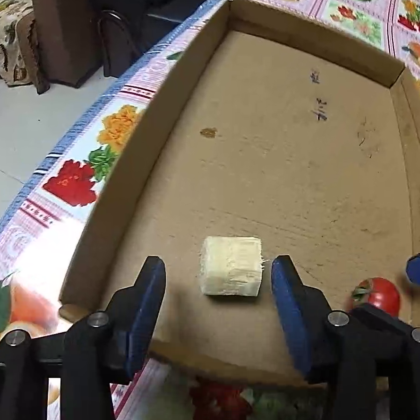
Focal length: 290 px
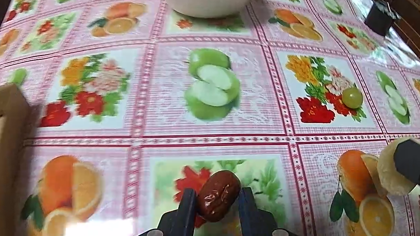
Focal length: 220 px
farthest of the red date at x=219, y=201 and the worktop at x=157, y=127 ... worktop
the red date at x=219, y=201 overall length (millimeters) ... 32
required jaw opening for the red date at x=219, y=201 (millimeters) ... 19
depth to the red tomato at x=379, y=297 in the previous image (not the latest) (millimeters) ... 124
